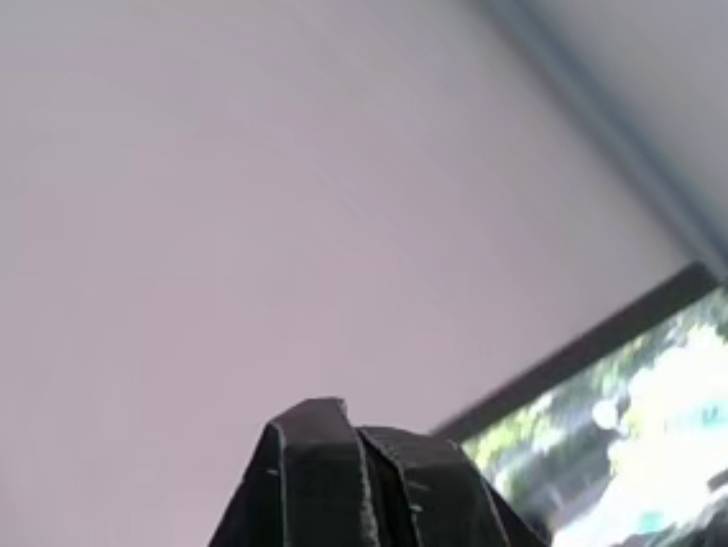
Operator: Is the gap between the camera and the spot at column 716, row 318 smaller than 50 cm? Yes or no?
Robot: no
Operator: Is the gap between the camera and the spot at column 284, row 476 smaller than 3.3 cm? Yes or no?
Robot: no
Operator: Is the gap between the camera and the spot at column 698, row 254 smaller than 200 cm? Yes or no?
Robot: yes
